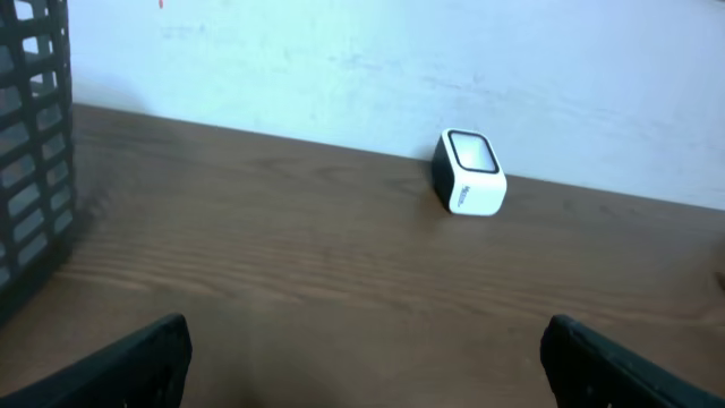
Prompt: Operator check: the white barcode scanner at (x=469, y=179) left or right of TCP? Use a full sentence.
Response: The lateral correction needed for the white barcode scanner at (x=469, y=179) is to the right.

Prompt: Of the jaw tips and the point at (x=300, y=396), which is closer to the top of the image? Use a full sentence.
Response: The jaw tips are nearer the top of the image than the point at (x=300, y=396).

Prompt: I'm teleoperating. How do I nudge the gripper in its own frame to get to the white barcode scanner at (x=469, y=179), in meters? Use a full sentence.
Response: Measured from the fingertips in the gripper's frame, the white barcode scanner at (x=469, y=179) lies 0.145 m to the right, 0.123 m down and 0.406 m forward.

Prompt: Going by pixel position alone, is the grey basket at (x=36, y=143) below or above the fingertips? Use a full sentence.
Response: In the shot, the grey basket at (x=36, y=143) is above the fingertips.

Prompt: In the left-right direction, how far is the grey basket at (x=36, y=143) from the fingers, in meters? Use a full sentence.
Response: To line the gripper up with the grey basket at (x=36, y=143), it needs to move 0.213 m to the left.

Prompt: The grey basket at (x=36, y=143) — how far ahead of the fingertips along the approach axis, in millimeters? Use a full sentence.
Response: The grey basket at (x=36, y=143) lies ahead of the gripper tips, along the gripper axis, by 158 mm.

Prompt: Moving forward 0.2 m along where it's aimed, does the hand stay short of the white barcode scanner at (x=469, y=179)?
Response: Yes.

